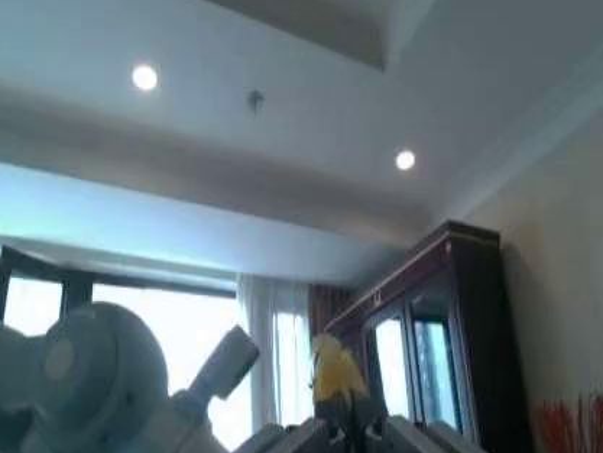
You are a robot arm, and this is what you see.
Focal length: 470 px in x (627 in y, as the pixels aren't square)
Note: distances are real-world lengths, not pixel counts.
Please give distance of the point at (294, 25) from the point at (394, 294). 1.50 m
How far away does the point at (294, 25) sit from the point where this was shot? 2.13 m
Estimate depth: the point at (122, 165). 2.49 m
